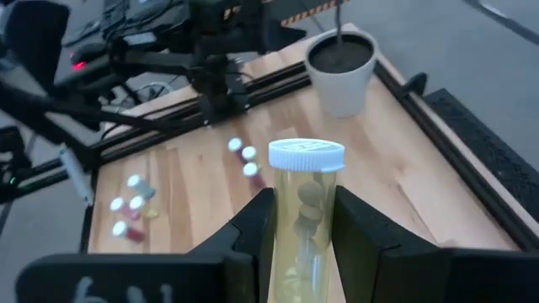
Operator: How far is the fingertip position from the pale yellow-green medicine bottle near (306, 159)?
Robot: ~2.5 cm
